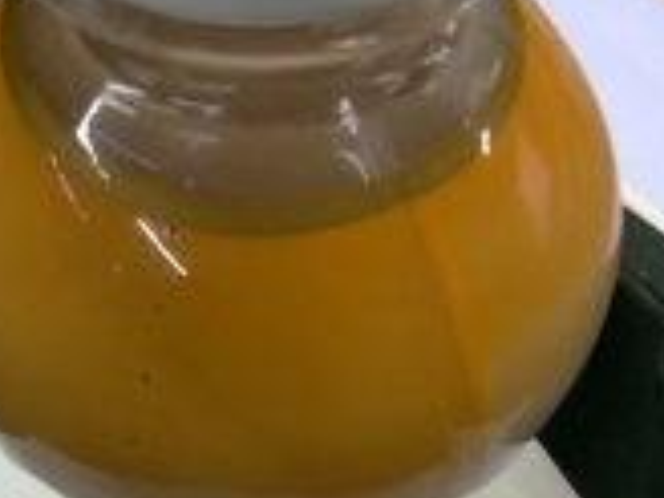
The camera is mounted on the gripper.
Input: Does the surface at (147, 398) sit beyond the 10 cm mark from the camera?
Output: nope
Input: Does the surface at (313, 406) sit beyond the 10 cm mark from the camera?
Output: nope
Input: Does the surface at (321, 354) sit beyond the 20 cm mark from the camera?
Output: nope
Input: Does the surface at (467, 111) sit beyond the 3 cm mark from the camera?
Output: yep
Input: Does the surface at (402, 378) sit beyond the 8 cm mark from the camera?
Output: nope
